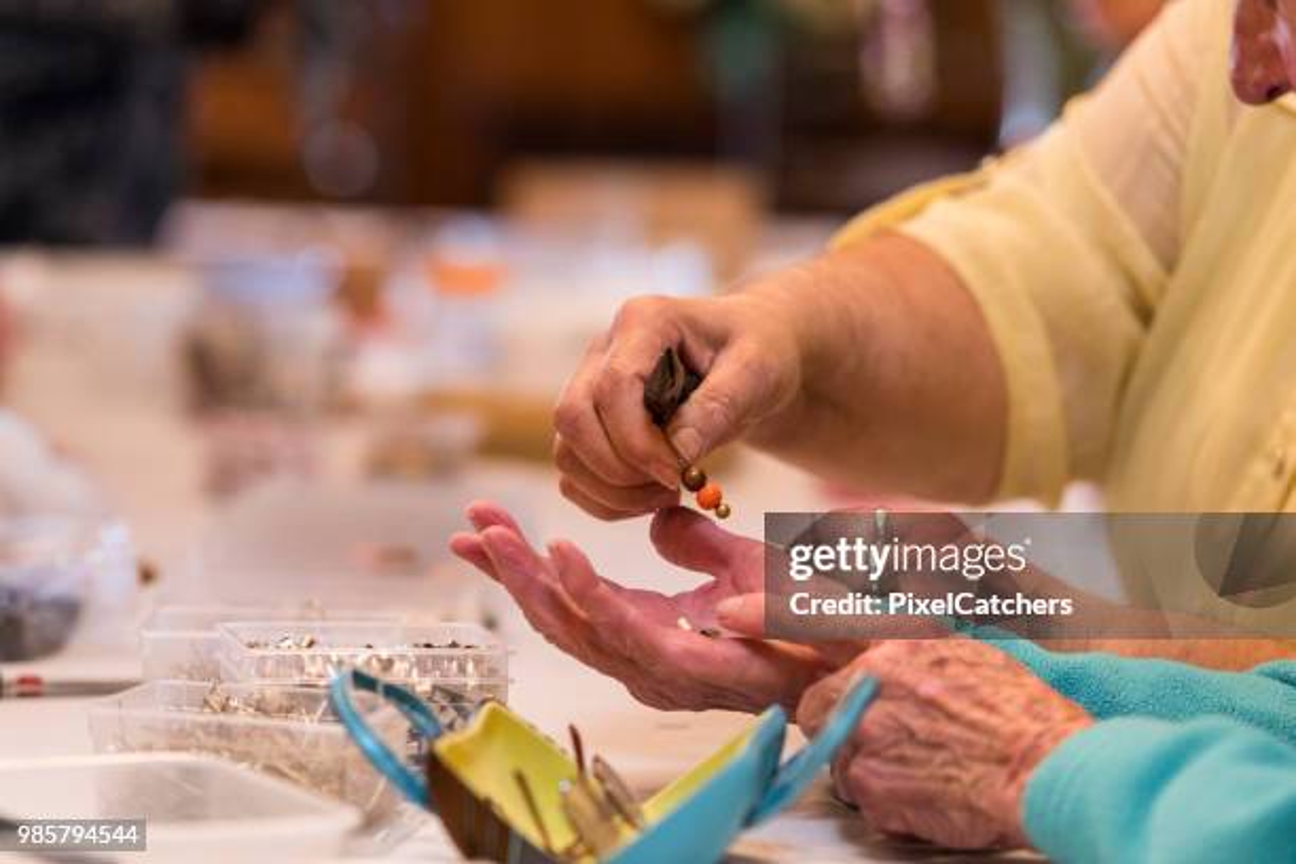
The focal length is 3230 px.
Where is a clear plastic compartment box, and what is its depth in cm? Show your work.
Location: (253, 733)
Edge pixels: (92, 708), (401, 746)
Span in pixels = √((401 − 92)² + (746 − 708)²) = 311 px
True span ≈ 14.0 cm
Distance = focal length × true span / span in pixels = 3230 × 14.0 / 311 = 145.4 cm
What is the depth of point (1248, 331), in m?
1.74
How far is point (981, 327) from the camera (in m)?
1.90
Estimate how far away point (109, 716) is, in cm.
147.5
